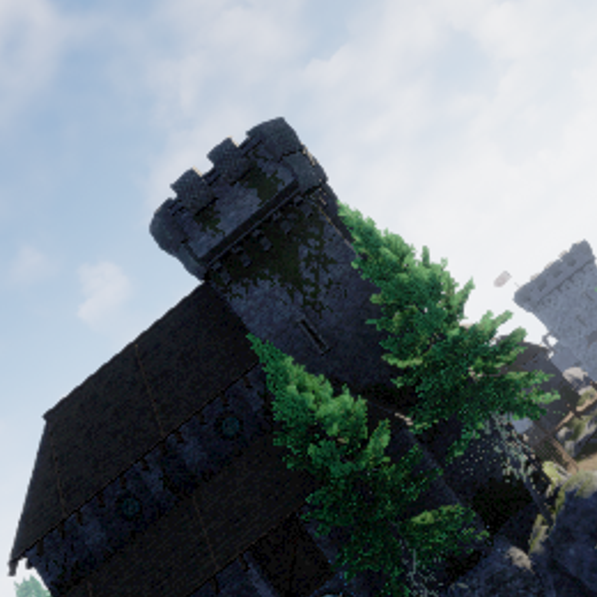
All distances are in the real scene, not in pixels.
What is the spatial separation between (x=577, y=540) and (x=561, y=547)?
57cm

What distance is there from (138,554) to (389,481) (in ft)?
42.9

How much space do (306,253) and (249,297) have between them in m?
3.31

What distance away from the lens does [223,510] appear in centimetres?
3072

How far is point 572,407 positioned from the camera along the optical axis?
63867 millimetres

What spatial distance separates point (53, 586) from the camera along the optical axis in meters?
34.9

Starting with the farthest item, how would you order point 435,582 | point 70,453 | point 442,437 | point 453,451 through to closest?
point 70,453, point 442,437, point 435,582, point 453,451

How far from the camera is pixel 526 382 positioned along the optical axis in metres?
23.8

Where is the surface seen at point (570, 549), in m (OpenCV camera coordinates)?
(9.06, 8.28, 24.24)

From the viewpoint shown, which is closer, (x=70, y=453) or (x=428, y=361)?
(x=428, y=361)

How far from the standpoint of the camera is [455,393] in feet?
85.2

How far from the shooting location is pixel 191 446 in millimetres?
33586

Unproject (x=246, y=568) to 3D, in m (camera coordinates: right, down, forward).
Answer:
(-1.92, 10.39, 29.01)

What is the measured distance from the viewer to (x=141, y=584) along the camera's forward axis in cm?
3116

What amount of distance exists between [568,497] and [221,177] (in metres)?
19.8

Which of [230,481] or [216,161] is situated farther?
[216,161]

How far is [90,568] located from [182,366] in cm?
994

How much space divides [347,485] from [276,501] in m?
4.24

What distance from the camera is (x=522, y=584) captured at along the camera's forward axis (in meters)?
26.3

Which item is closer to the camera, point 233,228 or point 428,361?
point 428,361

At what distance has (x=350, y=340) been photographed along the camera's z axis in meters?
32.4

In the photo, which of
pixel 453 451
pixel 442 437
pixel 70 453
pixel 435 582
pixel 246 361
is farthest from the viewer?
pixel 70 453

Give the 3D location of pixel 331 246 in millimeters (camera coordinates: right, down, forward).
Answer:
(1569, -2367, 32895)
